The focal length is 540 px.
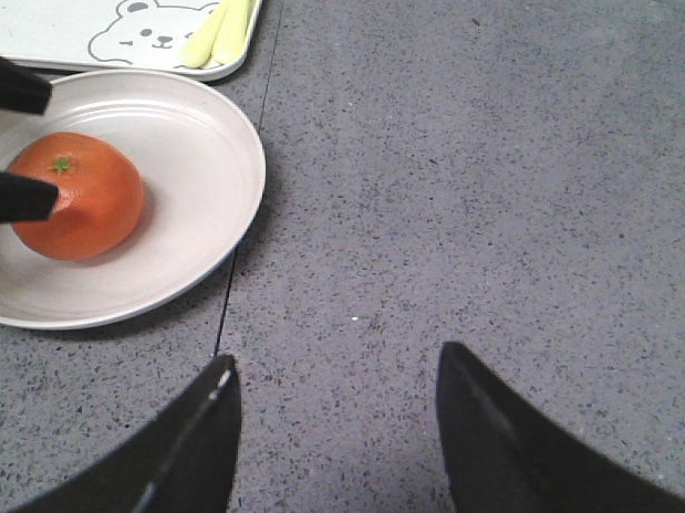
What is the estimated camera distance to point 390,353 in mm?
282

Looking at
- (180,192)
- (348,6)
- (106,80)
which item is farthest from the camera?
(348,6)

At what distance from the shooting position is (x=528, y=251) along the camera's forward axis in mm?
321

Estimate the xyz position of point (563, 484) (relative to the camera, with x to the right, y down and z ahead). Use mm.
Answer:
(27, 27, 66)

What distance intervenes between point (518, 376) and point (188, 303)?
0.18 meters

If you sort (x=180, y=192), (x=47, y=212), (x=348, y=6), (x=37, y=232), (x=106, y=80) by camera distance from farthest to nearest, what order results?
(x=348, y=6), (x=106, y=80), (x=180, y=192), (x=37, y=232), (x=47, y=212)

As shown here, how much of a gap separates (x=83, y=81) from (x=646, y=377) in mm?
392

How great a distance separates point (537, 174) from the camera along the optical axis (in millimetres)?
357

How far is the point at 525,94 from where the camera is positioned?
406 mm

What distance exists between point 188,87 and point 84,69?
0.10 m

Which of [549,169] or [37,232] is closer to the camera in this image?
[37,232]

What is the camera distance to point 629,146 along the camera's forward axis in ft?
1.23

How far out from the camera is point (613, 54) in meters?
0.44

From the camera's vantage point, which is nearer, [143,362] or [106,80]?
[143,362]

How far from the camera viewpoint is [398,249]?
32.0cm

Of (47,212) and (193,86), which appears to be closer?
(47,212)

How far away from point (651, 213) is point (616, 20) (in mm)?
221

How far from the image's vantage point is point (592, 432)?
0.26 meters

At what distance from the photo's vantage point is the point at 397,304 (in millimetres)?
298

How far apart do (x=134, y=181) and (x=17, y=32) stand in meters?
0.24

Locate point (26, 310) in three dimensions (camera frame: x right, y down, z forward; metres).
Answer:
(-0.167, 0.028, 0.289)

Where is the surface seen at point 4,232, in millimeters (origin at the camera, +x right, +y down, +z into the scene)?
(-200, -14, 323)

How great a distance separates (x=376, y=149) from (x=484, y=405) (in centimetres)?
29.7
